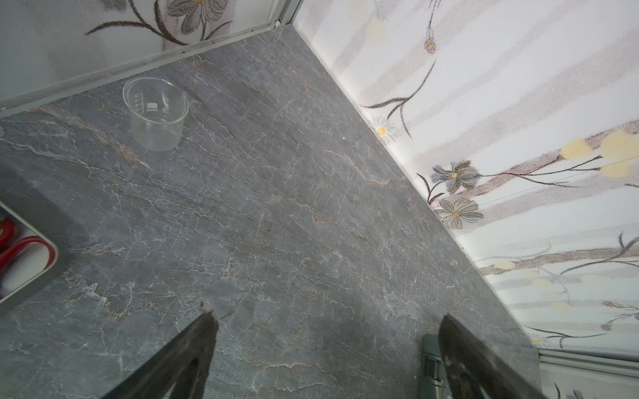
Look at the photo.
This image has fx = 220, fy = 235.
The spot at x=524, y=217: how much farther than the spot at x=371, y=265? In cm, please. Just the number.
13.3
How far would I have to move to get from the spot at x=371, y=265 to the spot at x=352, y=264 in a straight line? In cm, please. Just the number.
4.2
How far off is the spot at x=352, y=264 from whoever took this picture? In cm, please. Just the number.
35.8
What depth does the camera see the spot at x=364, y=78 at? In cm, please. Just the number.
48.1
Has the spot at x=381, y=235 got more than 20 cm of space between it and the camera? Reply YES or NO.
YES
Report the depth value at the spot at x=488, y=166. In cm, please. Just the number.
48.2
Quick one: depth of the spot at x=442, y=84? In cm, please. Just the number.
42.9
